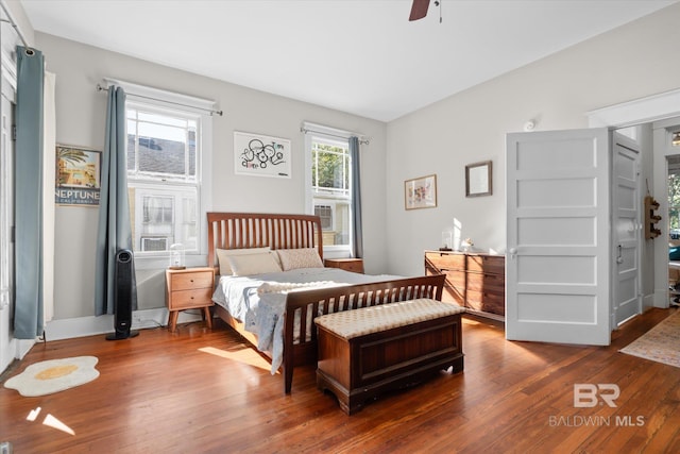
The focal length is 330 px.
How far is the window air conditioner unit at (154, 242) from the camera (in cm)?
391.7
